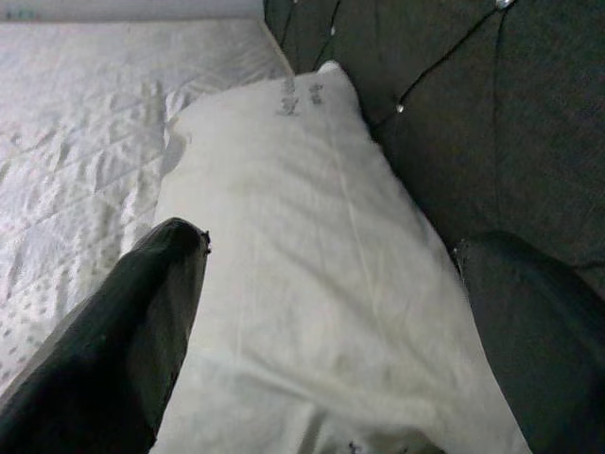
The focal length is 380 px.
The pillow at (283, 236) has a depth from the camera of 35.4 cm.
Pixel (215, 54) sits 106.6 cm from the camera.
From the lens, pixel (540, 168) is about 30.9 cm away.
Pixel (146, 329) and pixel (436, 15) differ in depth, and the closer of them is pixel (146, 329).
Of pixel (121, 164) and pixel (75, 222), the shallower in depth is pixel (75, 222).
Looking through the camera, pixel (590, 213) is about 27.3 cm away.
